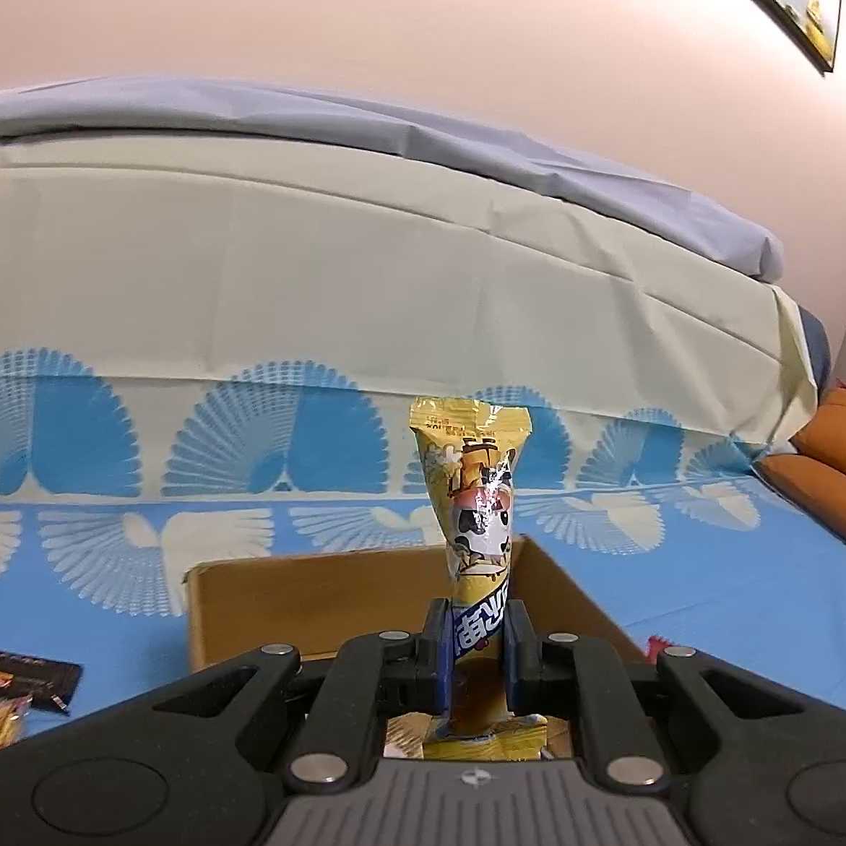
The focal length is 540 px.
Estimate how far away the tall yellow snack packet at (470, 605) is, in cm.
16.2
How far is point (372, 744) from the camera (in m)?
0.07
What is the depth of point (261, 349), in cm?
53.2
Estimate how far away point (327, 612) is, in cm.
39.1
